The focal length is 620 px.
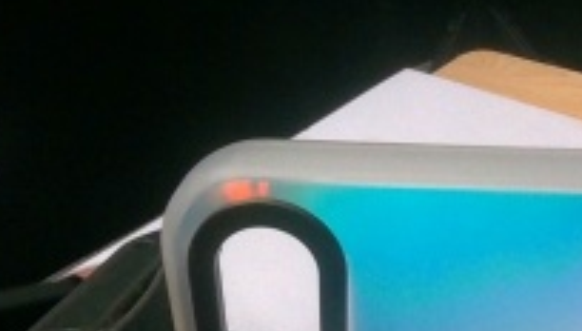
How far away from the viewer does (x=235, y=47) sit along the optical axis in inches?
46.69

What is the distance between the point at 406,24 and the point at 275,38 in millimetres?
428

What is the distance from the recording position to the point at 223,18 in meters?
1.149

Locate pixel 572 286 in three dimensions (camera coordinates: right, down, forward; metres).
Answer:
(0.031, 0.013, 0.065)

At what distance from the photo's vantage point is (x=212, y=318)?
74mm

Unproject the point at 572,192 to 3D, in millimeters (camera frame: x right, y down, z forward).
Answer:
(30, 3, 62)

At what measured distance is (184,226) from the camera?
7.0 centimetres

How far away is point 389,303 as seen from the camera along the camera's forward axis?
2.70 inches

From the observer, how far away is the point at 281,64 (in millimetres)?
1279

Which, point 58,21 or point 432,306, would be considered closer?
point 432,306

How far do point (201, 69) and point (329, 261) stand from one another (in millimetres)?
1095

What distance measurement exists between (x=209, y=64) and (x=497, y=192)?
1.112 m

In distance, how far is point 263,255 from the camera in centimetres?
42.2

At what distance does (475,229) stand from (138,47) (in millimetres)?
1021

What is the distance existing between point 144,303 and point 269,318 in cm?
30.9

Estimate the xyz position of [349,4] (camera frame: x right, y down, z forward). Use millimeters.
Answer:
(132, -346, 1377)

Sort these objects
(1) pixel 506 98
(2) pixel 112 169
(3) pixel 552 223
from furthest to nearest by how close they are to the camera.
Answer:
(2) pixel 112 169
(1) pixel 506 98
(3) pixel 552 223

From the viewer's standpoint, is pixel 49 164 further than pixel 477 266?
Yes

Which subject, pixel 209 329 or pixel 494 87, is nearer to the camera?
pixel 209 329

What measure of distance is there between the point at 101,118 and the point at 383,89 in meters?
0.570

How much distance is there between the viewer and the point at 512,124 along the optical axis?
47.7 cm

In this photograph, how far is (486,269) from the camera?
0.216 ft

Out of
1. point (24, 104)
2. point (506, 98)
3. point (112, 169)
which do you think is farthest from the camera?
point (112, 169)
